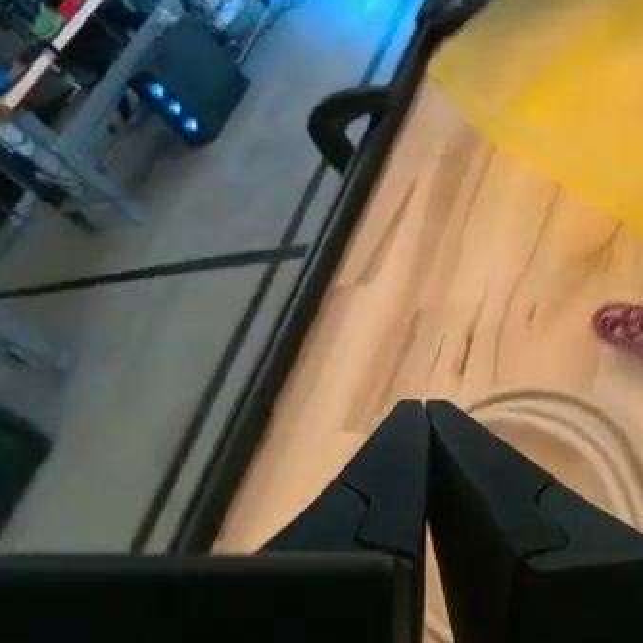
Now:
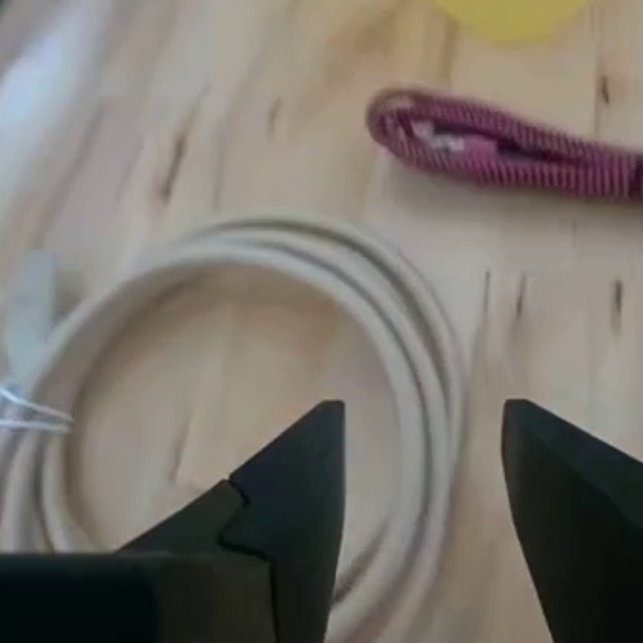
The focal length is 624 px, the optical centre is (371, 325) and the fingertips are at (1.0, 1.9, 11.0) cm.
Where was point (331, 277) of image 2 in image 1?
[572, 431]
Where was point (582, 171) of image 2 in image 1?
out of view
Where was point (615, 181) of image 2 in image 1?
out of view
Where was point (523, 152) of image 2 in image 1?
out of view
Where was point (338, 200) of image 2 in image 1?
[577, 376]
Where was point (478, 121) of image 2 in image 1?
out of view
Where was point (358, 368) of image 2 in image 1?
[591, 492]
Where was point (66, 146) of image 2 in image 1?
[396, 341]
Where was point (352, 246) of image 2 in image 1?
[586, 409]
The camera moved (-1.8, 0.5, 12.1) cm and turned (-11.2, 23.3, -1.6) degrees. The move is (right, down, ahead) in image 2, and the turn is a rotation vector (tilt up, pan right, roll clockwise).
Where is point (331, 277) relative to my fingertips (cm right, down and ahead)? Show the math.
Same point in image 1: (572, 431)
Lens distortion: small
With the camera's turn undone = (572, 431) rotated by (11.2, -23.3, 1.6) degrees = (309, 306)
Disparity in y = 306 - 277 = 29 px
Pixels from centre = 306 - 325 = -19 px
Depth = (focal length * move down - pixels from centre * move ahead) / disparity = (624 * 0.5 - (-19) * 12.1) / 29 = (312 - (-229.9)) / 29 = 541.9 / 29 = 18.7 cm
Right of the camera = (x - centre x) * depth / focal length = (331 - 371) * 18.7 / 624 = -1.2 cm
Down from the camera = (y - centre y) * depth / focal length = (277 - 325) * 18.7 / 624 = -1.4 cm
Offset = (right, down, depth) - fingertips = (-1.2, -1.4, 18.7) - (1.0, 1.9, 11.0) = (-2.2, -3.3, 7.7) cm
Would the fingertips close on that exact spot? no
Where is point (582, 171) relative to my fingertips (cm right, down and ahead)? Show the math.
Same point in image 1: out of view, so can't triangulate
Depth by eye ≈ 18.2 cm
Right of the camera = (x - centre x) * depth / focal length = (582 - 371) * 18.2 / 624 = 6.2 cm
Down from the camera = (y - centre y) * depth / focal length = (171 - 325) * 18.2 / 624 = -4.5 cm
Offset = (right, down, depth) - fingertips = (6.2, -4.5, 18.2) - (1.0, 1.9, 11.0) = (5.2, -6.4, 7.2) cm
Would the fingertips close on that exact spot? no
